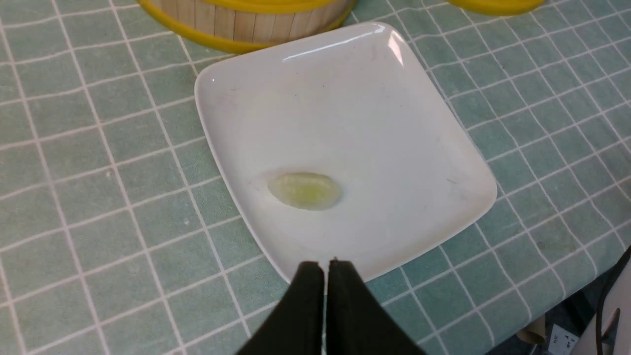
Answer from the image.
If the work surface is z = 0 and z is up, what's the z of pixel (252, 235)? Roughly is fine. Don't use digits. Two centimetres.
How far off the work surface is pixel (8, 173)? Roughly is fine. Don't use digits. Zero centimetres.
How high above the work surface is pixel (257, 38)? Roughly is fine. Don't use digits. Two centimetres.
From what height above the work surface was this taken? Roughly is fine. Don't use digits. Thirty-seven centimetres.
